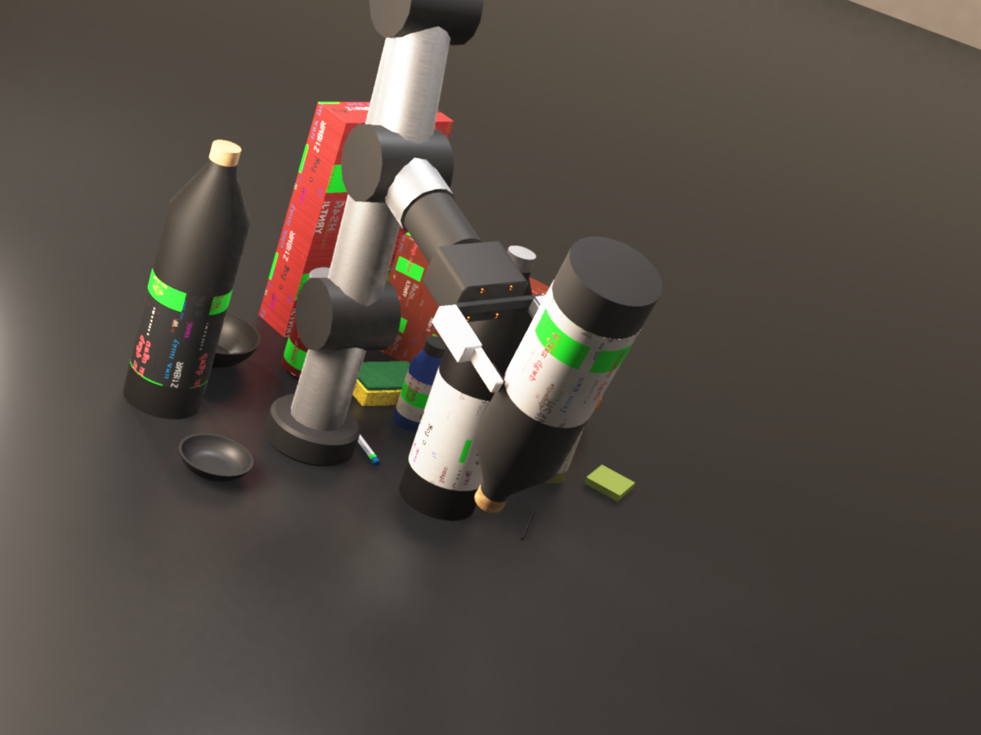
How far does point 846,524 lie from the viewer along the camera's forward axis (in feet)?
7.291

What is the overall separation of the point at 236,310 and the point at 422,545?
0.494 m

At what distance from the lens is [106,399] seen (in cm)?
194.4

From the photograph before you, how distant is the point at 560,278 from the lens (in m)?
1.540

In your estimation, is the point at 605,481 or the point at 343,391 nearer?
the point at 343,391

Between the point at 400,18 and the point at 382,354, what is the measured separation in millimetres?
590

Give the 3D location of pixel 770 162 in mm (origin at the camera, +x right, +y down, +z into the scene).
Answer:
(547, -401, 3466)

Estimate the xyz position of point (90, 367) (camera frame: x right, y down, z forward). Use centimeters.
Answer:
(-44.9, 0.0, 199.3)

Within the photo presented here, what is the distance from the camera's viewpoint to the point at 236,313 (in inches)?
87.32

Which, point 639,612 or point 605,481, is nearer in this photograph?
point 639,612

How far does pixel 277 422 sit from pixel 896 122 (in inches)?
96.78

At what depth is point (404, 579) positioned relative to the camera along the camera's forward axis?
1816 mm

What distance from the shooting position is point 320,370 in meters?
1.925

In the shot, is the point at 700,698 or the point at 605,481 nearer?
the point at 700,698

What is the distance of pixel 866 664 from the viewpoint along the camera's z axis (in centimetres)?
194.6

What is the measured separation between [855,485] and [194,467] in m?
0.925

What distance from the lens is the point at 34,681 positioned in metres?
1.511
